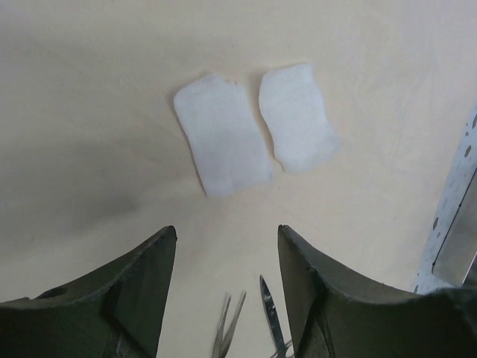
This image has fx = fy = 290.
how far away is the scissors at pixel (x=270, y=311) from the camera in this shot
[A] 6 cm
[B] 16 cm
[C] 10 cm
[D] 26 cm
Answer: D
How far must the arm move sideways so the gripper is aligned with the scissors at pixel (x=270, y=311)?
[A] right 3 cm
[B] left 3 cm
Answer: A
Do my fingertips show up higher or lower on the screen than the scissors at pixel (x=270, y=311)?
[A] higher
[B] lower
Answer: A
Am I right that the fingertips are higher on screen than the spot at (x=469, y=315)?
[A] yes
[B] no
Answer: A
